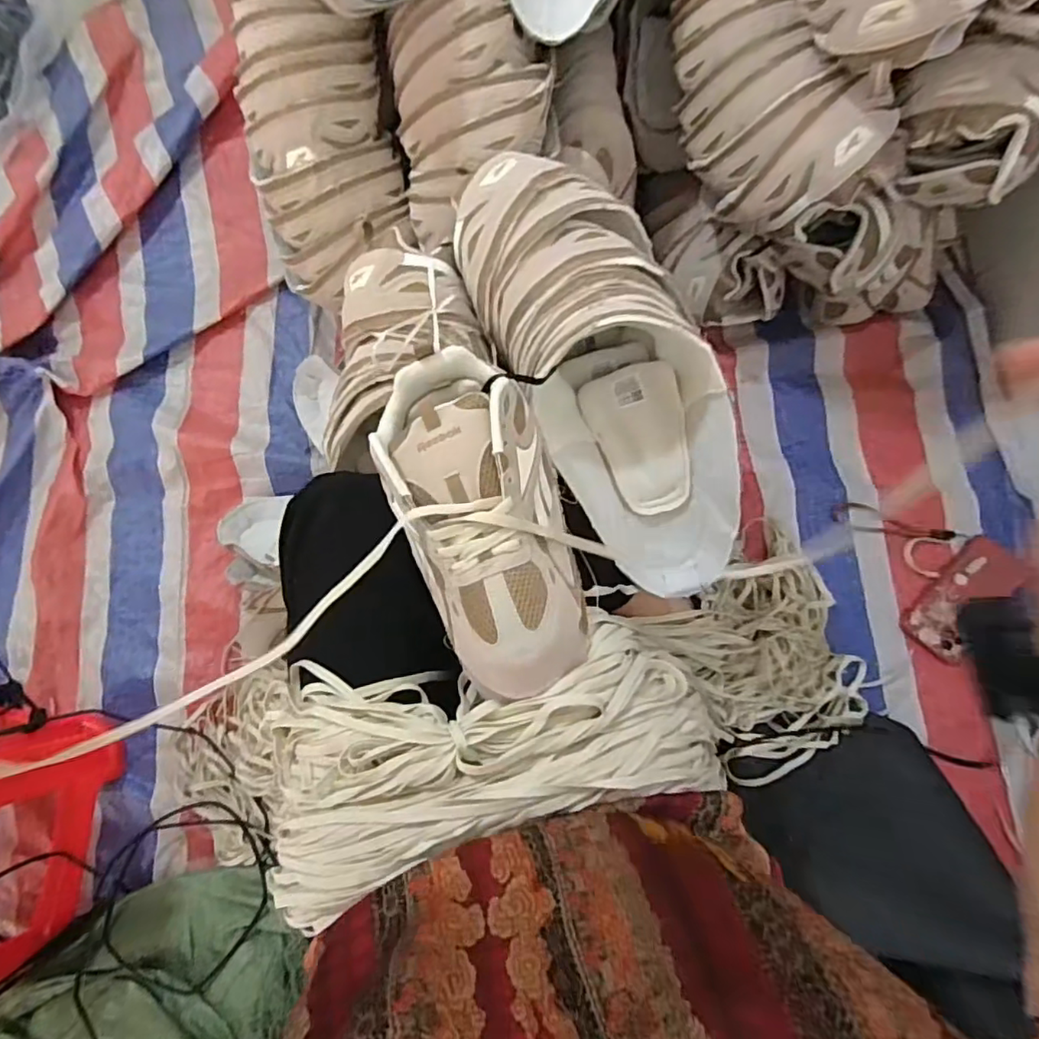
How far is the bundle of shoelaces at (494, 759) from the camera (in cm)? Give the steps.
Endpoints: (269, 823), (687, 672)
True size ≈ 32.8 cm
Size in pixels = √((687 − 269)² + (823 − 672)²) = 444 px
Focal length ≈ 600 px
Depth = focal length × true size ÷ size in pixels = 600 × 32.8 ÷ 444 = 44.3 cm
